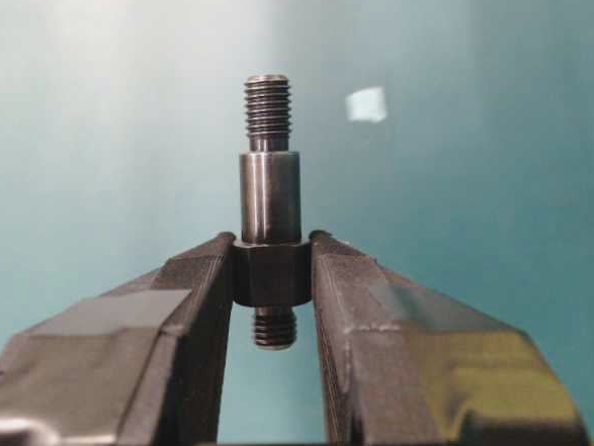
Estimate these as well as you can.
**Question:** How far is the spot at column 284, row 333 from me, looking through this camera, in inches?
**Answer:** 6.2

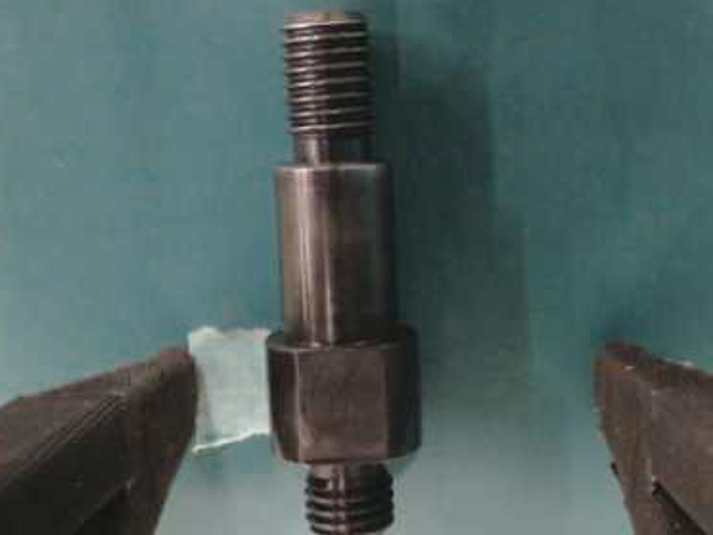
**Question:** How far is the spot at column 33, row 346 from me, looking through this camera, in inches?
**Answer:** 6.7

